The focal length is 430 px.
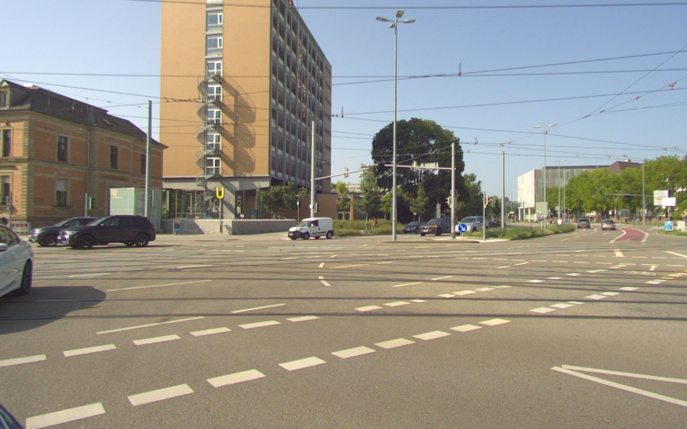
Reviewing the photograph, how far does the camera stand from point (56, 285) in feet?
35.2

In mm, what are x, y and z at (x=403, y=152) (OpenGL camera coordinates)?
(10729, 10754, -77045)

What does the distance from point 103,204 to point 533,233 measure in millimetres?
43374

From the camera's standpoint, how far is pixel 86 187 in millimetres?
45520

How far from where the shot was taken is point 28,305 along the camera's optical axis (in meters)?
8.27

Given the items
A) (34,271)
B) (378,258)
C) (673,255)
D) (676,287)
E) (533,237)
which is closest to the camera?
(34,271)

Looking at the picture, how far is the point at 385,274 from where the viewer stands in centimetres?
1283

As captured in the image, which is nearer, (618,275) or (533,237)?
(618,275)

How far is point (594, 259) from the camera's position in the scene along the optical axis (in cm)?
1773

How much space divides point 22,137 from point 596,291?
45993mm

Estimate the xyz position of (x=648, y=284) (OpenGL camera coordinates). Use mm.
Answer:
(7766, -1727, -11102)

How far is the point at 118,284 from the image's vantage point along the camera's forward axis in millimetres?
10831

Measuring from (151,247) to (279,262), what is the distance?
1210 centimetres

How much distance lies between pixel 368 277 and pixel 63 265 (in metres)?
10.7

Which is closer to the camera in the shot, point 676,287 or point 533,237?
point 676,287

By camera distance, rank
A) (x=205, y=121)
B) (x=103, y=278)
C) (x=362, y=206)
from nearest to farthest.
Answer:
(x=103, y=278) < (x=362, y=206) < (x=205, y=121)

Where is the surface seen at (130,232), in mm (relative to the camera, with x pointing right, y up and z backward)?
(-11144, -899, -22852)

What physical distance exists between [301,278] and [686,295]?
29.2ft

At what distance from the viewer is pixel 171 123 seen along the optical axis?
6702cm

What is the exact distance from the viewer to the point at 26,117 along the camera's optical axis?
38.9m

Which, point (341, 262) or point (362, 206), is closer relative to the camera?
point (341, 262)

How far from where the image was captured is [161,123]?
6724 centimetres

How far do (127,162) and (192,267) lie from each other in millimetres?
41895
